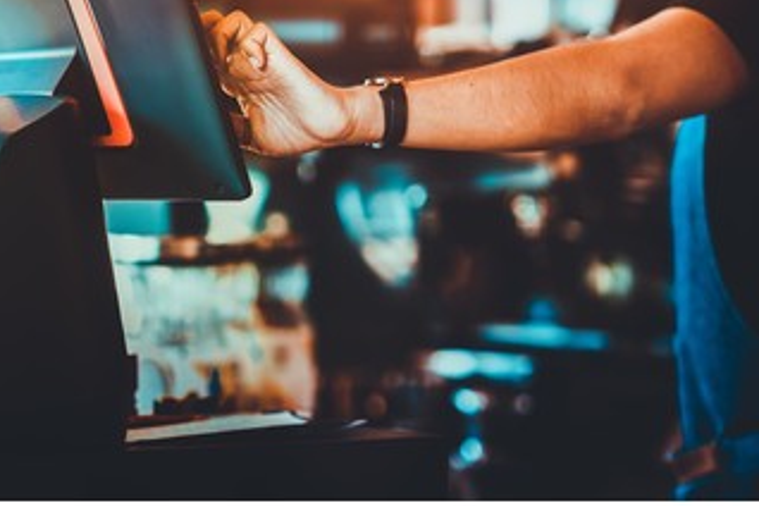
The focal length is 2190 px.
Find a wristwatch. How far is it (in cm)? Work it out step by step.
Location: (392, 108)
Edge pixels: (390, 77), (395, 146)
Apparent size = sqrt((395 - 390)**2 + (146 - 77)**2) = 69 px
Actual size ~ 5.8 cm
Distance from the camera = focal length * actual size / apparent size = 2190 * 5.8 / 69 = 184.1 cm
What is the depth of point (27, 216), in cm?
161.8
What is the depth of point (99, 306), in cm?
167.3
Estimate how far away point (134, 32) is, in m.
1.672
